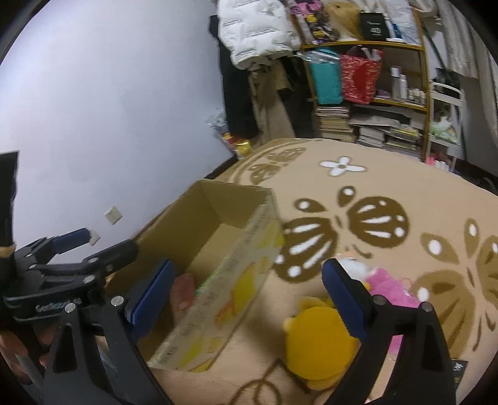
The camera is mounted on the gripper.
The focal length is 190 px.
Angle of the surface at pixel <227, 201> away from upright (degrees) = 3
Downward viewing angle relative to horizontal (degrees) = 39
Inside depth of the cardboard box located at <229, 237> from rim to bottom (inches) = 4.3
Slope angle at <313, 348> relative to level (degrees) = 6
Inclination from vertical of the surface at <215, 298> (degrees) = 2
